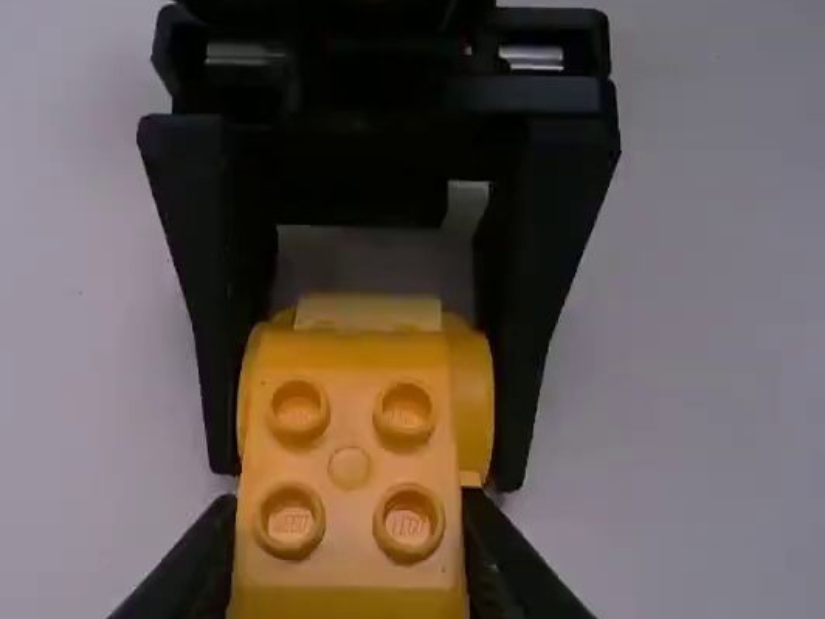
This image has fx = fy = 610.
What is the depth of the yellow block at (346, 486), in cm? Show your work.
Actual size ≈ 3.1 cm
Endpoints: (241, 481), (459, 492)
Size in the image = √((459 − 241)² + (492 − 481)²) = 218 px
Distance = focal length × actual size ÷ size in the image = 610 × 3.1 ÷ 218 = 8.7 cm
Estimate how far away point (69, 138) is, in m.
0.23
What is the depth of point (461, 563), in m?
0.08
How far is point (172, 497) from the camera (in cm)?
14.9
